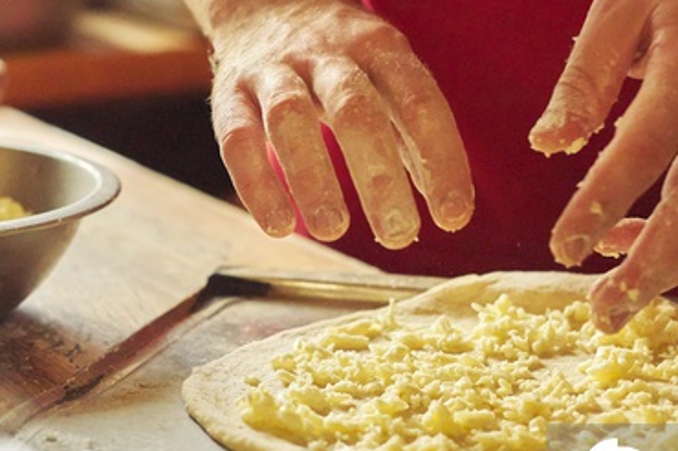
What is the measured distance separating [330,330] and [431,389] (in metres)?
0.18

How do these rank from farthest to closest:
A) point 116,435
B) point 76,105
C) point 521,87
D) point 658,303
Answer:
point 76,105 > point 521,87 > point 658,303 > point 116,435

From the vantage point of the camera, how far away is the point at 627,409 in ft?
4.14

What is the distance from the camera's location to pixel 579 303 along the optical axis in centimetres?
151

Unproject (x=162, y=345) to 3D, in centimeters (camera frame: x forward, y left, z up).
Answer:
(141, 17, -11)

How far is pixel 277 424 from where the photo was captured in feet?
3.91

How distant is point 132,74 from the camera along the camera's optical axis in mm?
3058

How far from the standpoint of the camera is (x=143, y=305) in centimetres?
156

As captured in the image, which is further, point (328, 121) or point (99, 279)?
point (99, 279)

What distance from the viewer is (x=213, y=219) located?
1906 mm

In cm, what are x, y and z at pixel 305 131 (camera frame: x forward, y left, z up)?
(130, 3, 8)

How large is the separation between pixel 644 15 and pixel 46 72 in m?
1.88

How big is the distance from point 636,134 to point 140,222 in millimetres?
836

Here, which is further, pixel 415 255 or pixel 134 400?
pixel 415 255

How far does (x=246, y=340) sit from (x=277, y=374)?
0.13 metres

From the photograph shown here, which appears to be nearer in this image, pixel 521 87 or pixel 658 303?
pixel 658 303

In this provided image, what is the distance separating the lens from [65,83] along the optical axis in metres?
2.97

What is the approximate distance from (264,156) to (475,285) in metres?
0.32

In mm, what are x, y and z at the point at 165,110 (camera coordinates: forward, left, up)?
(3163, 368, 243)

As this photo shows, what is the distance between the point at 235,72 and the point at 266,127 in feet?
0.41

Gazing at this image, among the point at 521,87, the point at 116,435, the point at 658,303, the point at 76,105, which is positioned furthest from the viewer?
the point at 76,105

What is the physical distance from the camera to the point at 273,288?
1575 mm

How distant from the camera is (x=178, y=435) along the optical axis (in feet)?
3.95
